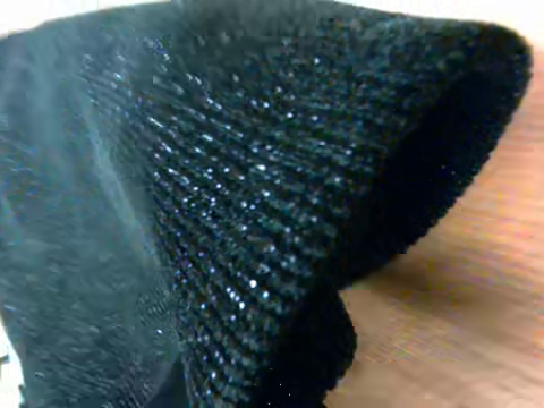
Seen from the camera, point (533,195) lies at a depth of 3.3 in.
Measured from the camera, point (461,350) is 3.9 in away.
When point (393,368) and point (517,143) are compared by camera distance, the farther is point (393,368).
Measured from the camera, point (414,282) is 4.1 in away.
